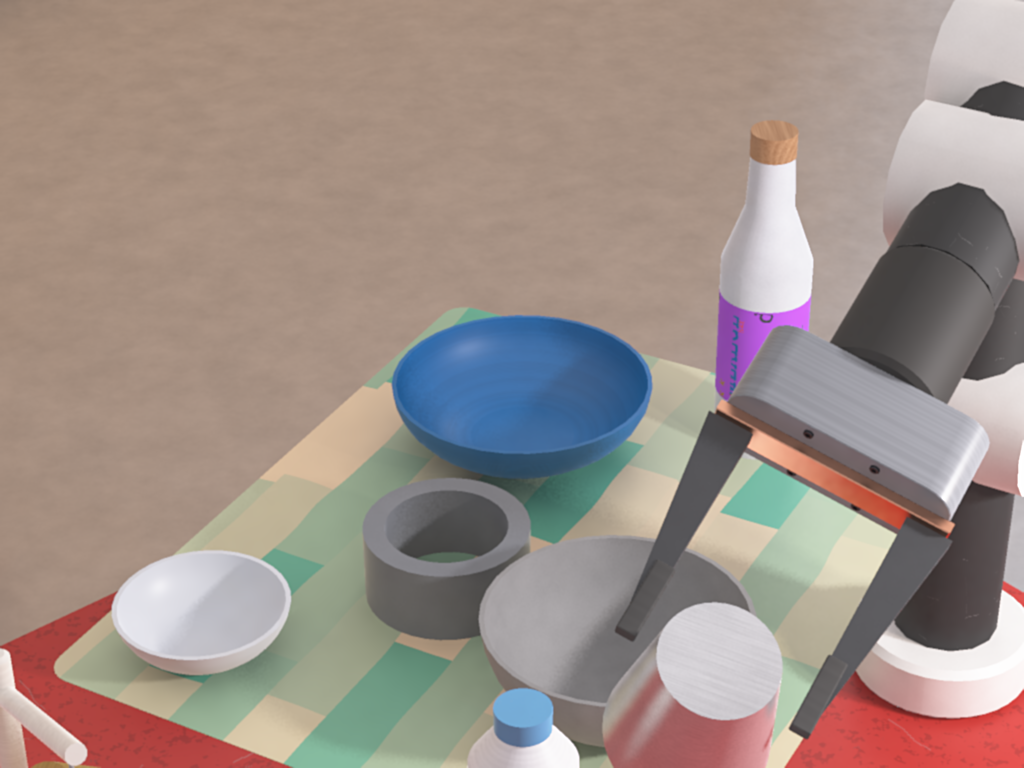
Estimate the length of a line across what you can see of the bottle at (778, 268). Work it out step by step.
Real size ≈ 5.9 cm
Edges: (721, 265), (812, 270)
Apparent size = √((812 - 721)² + (270 - 265)²) = 91 px
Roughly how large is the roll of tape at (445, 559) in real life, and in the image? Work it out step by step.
Real size ≈ 9.4 cm
Edges: (364, 559), (519, 559)
Apparent size = 519 - 364 = 155 px
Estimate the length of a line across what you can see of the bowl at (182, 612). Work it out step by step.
Real size ≈ 10.3 cm
Edges: (112, 612), (287, 612)
Apparent size = 287 - 112 = 175 px
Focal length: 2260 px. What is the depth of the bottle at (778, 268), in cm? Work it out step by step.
Distance = focal length · real size / apparent size = 2260 · 5.9 / 91 = 146.5 cm
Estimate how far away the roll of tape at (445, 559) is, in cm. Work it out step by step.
Distance = focal length · real size / apparent size = 2260 · 9.4 / 155 = 137.1 cm
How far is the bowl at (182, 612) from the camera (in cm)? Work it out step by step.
Distance = focal length · real size / apparent size = 2260 · 10.3 / 175 = 133.0 cm
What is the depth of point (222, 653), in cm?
130.6
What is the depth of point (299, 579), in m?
1.42
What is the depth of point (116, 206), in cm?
324.2
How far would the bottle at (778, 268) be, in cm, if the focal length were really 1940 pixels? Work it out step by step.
Distance = focal length · real size / apparent size = 1940 · 5.9 / 91 = 125.8 cm
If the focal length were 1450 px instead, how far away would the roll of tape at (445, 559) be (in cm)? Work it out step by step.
Distance = focal length · real size / apparent size = 1450 · 9.4 / 155 = 87.9 cm
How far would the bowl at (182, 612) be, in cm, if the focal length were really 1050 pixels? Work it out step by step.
Distance = focal length · real size / apparent size = 1050 · 10.3 / 175 = 61.8 cm
